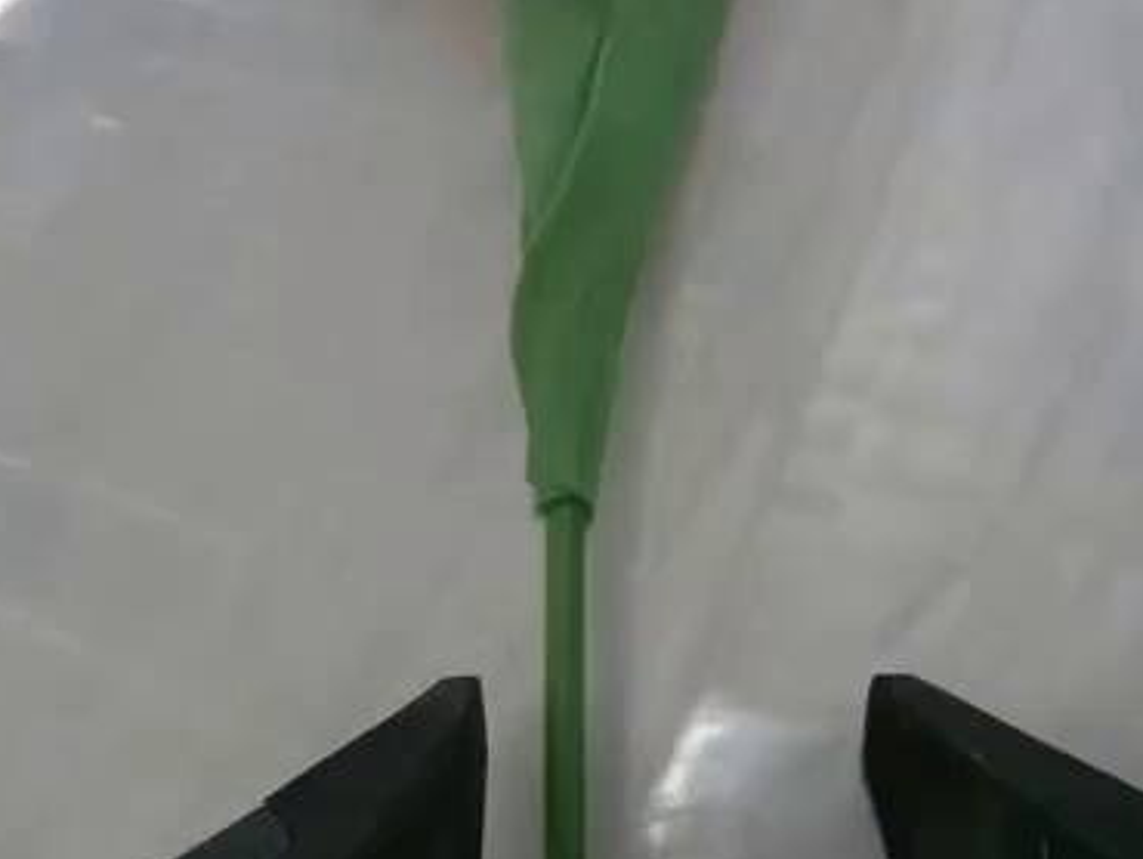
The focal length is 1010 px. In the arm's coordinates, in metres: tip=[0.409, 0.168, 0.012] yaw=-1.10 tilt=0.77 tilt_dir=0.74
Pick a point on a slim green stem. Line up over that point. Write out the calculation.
Slim green stem: at (563, 761)
Going straight down, the gripper lands at: (683, 737)
Offset right in the image: about -0.013 m
Offset up in the image: about -0.002 m
Image right, in the arm's axes = (cos(yaw), sin(yaw)) = (cos(-1.10), sin(-1.10)) = (0.454, -0.891)
Image up, in the arm's axes = (-sin(yaw), cos(yaw)) = (0.891, 0.454)
Move = offset right * image right + offset up * image up = -0.013 * (0.454, -0.891) + (-0.002) * (0.891, 0.454) = (-0.008, 0.011) m
New position = tip + move = (0.409, 0.168) + (-0.008, 0.011) = (0.401, 0.179) m
Length of the move = sqrt((-0.008)^2 + 0.011^2) = 0.014 m
Already lined up (within 0.02 m)? 0.014 < 0.02, so yes
